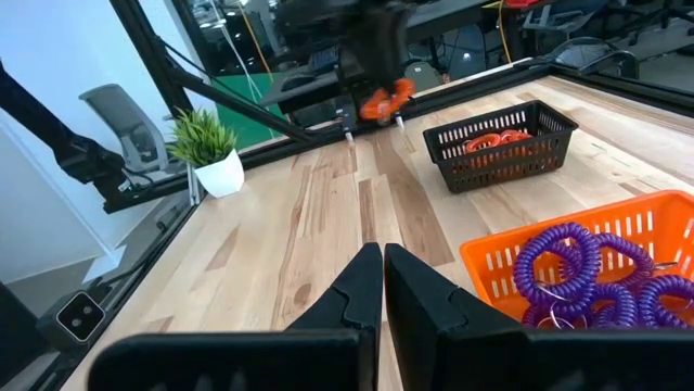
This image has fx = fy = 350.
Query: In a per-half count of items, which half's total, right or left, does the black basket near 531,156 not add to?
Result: left
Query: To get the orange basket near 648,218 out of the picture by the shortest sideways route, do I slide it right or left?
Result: right
